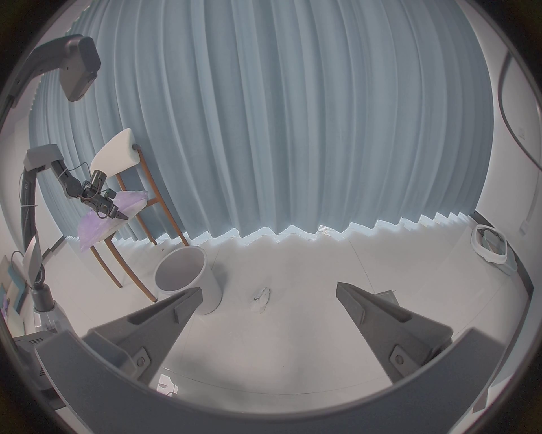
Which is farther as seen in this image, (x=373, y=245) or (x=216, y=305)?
(x=373, y=245)

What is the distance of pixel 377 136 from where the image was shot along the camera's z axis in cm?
56.6

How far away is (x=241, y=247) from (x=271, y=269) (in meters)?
0.26

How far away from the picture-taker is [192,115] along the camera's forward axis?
0.56 meters

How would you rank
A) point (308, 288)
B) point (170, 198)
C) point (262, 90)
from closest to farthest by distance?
point (262, 90), point (308, 288), point (170, 198)

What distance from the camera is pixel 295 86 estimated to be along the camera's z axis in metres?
0.48

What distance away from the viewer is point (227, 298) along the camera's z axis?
0.59 meters

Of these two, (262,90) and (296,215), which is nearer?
(262,90)

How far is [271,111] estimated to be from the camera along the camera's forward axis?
1.701 feet

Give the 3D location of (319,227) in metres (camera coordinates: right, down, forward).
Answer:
(0.326, 0.063, 0.949)

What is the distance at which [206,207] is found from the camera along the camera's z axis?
816mm

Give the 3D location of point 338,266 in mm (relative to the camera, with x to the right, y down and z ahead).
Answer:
(338, 242, 671)

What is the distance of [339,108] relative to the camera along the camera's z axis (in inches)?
20.46

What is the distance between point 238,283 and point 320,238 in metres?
0.53

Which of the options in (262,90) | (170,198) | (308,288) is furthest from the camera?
(170,198)

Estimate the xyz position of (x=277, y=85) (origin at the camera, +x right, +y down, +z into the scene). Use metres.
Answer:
(0.030, -0.549, 0.481)

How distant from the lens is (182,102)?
1.643 ft

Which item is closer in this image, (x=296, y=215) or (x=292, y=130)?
(x=292, y=130)

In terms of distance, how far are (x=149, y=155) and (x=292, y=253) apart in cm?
96.6

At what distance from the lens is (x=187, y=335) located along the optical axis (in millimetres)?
445

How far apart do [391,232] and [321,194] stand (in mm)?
577

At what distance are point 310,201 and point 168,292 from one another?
744mm

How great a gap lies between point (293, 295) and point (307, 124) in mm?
734
